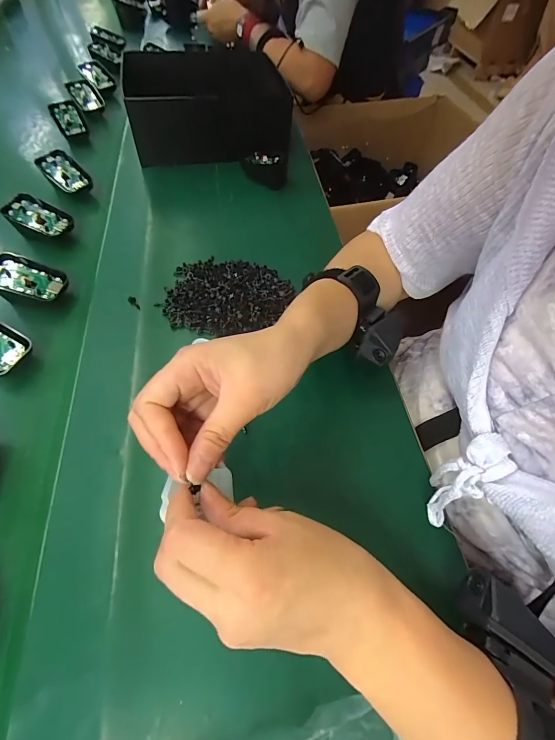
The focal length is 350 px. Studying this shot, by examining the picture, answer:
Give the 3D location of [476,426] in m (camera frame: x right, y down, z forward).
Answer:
(0.136, 0.038, 0.236)

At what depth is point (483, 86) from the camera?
187.6cm

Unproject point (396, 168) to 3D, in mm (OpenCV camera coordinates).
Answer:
(330, -561, 953)

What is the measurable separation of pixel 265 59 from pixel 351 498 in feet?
2.280

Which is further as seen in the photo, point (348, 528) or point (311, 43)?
point (311, 43)

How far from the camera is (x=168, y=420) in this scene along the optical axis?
0.658 ft

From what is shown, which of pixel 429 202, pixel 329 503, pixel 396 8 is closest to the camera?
pixel 429 202

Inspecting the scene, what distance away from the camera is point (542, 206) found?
0.189m

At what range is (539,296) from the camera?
197mm

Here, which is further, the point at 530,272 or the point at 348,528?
the point at 348,528

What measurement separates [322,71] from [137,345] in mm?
678

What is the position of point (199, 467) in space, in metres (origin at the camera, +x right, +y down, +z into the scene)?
(-0.045, 0.056, 0.202)

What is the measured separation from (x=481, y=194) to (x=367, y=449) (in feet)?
0.714

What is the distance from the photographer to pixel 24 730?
198 mm

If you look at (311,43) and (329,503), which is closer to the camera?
(329,503)

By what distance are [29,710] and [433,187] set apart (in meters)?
0.434

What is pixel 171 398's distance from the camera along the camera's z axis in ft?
0.667

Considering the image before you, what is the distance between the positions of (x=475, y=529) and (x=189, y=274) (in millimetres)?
370

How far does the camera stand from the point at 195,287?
1.223ft

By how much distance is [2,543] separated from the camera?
10.30 inches

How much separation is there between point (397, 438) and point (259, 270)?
0.235 meters

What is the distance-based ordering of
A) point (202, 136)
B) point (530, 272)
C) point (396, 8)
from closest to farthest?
point (530, 272)
point (202, 136)
point (396, 8)

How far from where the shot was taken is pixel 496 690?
0.550 ft
